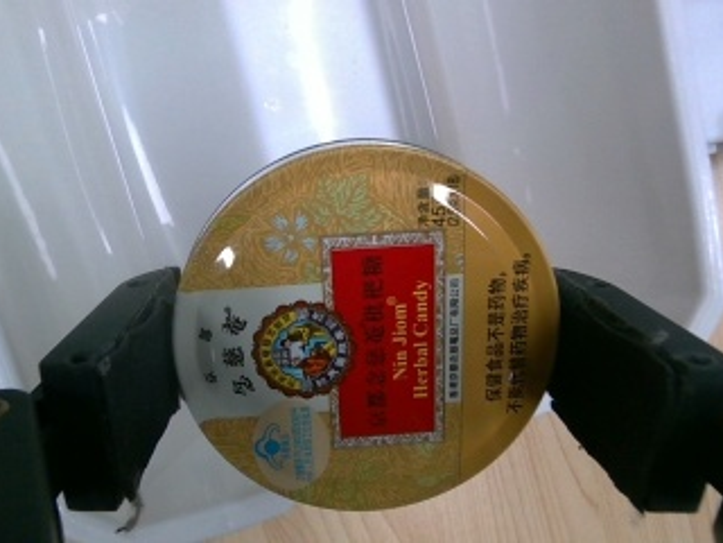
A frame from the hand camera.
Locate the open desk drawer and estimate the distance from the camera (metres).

I can't find the open desk drawer in this picture.

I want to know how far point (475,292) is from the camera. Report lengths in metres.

0.081 m

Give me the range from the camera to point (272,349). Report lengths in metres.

0.079 m

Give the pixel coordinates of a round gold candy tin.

(367,345)

